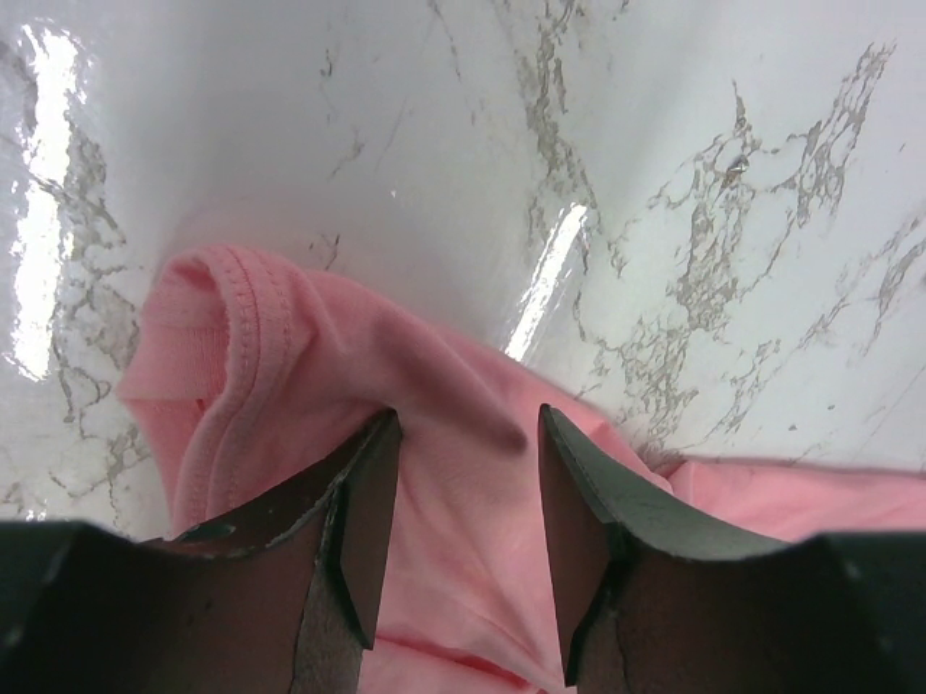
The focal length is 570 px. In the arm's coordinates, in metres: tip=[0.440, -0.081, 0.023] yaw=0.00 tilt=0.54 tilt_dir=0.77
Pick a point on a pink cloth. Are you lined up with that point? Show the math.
Pink cloth: pixel (265, 360)
Spot straight below the gripper: (465, 420)
Gap right in the picture ≈ -0.045 m
Gap up in the picture ≈ 0.032 m
Picture right, in the arm's axes = (cos(yaw), sin(yaw)) = (cos(0.00), sin(0.00)) = (1.000, 0.000)
Picture up, in the arm's axes = (-sin(yaw), cos(yaw)) = (0.000, 1.000)
Move = gap right * picture right + gap up * picture up = -0.045 * (1.000, 0.000) + 0.032 * (0.000, 1.000) = (-0.045, 0.032) m
Goal = tip + move = (0.440, -0.081) + (-0.045, 0.032) = (0.395, -0.049) m
Length of the move = sqrt((-0.045)^2 + 0.032^2) = 0.055 m
Lined up (within 0.02 m)? 0.055 >= 0.02, so no
